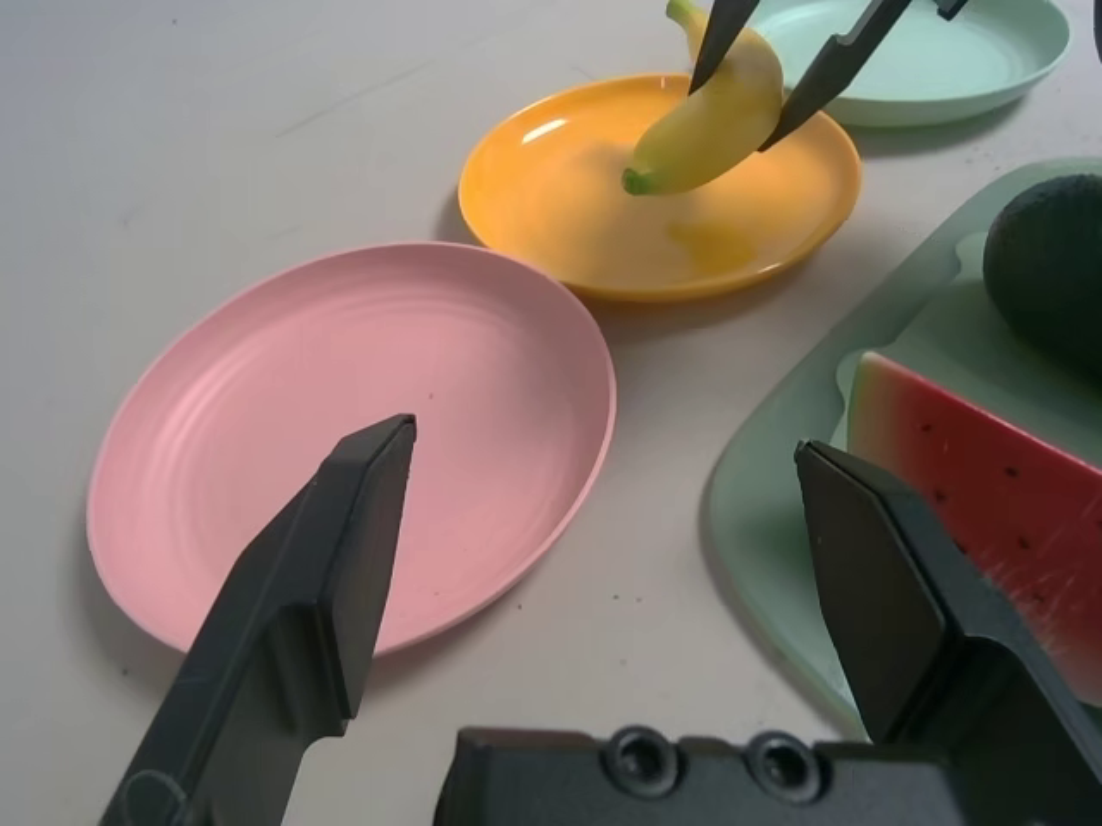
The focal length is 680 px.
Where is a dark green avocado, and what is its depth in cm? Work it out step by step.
Location: (1042, 253)
Edge pixels: (1042, 183), (1042, 350)
Size in the image = 350 − 183 = 167 px
Physical size ≈ 6.2 cm
Depth = focal length × physical size / size in the image = 680 × 6.2 / 167 = 25.2 cm
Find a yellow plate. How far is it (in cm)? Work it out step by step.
Location: (544, 202)
Edge pixels: (458, 188), (858, 188)
Size in the image = 858 − 458 = 400 px
Physical size ≈ 19.9 cm
Depth = focal length × physical size / size in the image = 680 × 19.9 / 400 = 33.8 cm
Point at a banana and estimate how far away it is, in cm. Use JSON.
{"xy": [717, 128], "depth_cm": 29.4}
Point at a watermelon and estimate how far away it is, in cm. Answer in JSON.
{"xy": [1016, 499], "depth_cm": 16.5}
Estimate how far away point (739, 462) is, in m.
0.25
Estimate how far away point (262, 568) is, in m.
0.08
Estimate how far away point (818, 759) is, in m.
0.06
